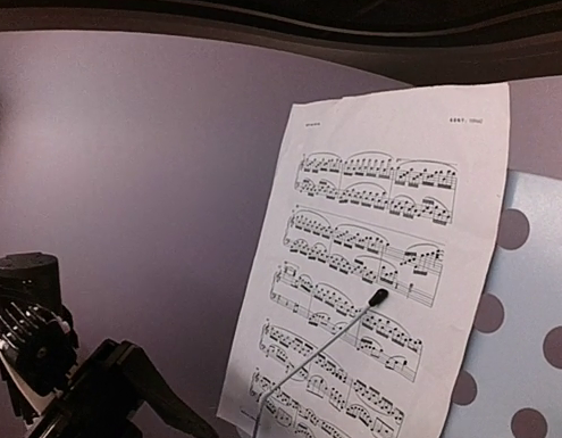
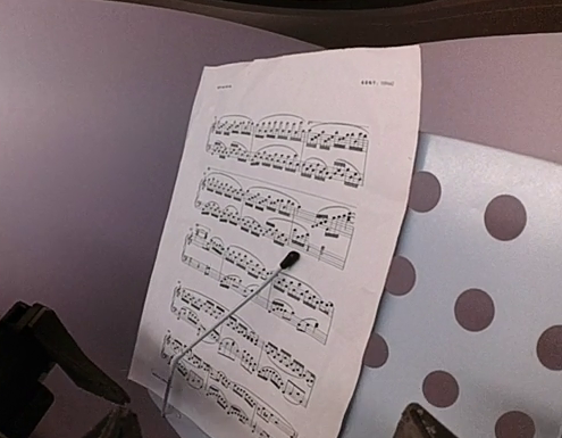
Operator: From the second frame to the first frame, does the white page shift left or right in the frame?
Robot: right
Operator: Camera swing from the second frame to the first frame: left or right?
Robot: left
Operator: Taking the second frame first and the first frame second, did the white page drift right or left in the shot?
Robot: right
